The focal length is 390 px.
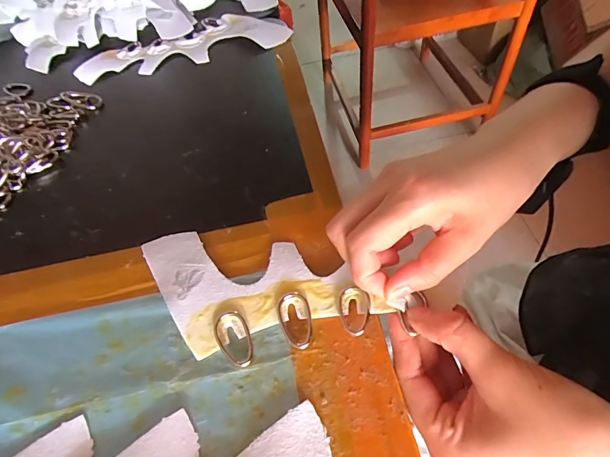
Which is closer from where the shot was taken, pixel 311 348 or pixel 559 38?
pixel 311 348

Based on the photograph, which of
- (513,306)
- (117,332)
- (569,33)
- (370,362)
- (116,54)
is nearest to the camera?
(370,362)

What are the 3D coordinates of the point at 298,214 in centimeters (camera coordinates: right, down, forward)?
(-0.5, -1.0, 28.8)

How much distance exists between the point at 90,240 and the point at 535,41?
1.534 metres

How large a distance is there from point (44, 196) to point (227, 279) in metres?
0.188

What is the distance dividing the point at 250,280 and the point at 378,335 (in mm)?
88

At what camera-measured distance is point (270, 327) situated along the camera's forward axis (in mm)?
238

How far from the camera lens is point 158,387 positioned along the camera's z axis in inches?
8.78

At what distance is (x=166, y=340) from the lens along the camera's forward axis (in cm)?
24.0

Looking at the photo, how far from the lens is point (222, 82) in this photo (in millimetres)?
425

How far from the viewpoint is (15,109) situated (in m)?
0.355

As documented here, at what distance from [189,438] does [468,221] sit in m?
0.187

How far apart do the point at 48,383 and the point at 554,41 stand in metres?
1.636

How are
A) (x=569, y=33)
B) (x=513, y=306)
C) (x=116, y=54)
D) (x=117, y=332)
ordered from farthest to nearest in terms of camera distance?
(x=569, y=33) → (x=116, y=54) → (x=513, y=306) → (x=117, y=332)

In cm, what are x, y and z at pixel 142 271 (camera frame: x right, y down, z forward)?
(-11.2, 3.0, 27.0)

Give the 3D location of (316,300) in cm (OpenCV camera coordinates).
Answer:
(0.7, 4.4, 24.2)

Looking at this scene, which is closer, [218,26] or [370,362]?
[370,362]

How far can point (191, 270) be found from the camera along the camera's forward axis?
0.260 meters

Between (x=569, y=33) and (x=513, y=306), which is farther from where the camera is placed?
(x=569, y=33)

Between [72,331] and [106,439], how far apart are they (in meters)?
0.073

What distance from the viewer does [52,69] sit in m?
0.430

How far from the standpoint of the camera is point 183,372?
0.227m

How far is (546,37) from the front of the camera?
1.320m
